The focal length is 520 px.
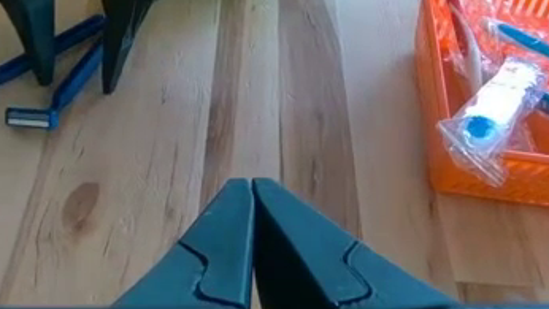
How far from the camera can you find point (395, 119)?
0.337 metres

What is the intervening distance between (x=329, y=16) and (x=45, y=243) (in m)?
0.258

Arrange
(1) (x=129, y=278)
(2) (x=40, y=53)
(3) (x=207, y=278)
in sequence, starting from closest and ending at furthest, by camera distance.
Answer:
(3) (x=207, y=278)
(1) (x=129, y=278)
(2) (x=40, y=53)

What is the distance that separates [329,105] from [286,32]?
0.244ft

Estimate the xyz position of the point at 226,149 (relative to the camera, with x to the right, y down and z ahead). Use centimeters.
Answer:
(-3.0, -0.3, 31.0)

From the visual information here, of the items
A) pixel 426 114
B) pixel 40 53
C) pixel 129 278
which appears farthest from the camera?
pixel 426 114

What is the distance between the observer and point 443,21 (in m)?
0.327

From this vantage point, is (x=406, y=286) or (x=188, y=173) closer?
(x=406, y=286)

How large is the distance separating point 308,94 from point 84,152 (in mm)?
148

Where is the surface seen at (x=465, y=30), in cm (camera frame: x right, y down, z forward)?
(11.4, -7.6, 32.2)

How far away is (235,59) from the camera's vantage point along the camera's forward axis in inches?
14.00

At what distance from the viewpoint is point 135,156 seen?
0.300 m

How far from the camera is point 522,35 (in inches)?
13.16

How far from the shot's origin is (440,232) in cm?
29.2

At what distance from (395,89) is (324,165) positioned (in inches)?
3.30

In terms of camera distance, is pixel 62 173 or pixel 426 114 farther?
pixel 426 114

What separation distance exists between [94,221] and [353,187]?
14.6 centimetres

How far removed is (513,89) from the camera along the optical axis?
0.264 m

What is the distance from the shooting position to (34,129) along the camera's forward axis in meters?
0.303

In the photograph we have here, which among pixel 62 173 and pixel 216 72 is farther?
pixel 216 72

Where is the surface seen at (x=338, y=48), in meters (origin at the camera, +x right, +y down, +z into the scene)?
(0.045, -0.077, 0.372)

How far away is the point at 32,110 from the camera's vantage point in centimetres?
29.5

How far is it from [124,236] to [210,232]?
207 millimetres
